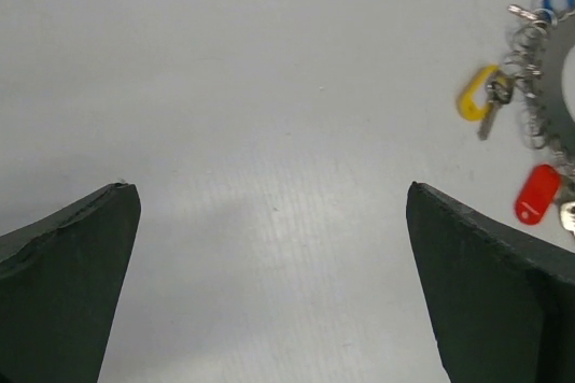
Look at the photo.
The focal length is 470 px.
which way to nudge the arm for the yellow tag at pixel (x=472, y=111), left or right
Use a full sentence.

To grasp the yellow tag at pixel (x=472, y=111), the jaws have to slide right.

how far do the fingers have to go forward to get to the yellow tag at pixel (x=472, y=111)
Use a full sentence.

Only counting the approach direction, the yellow tag at pixel (x=472, y=111) is forward of the fingertip plane by 14.7 cm.

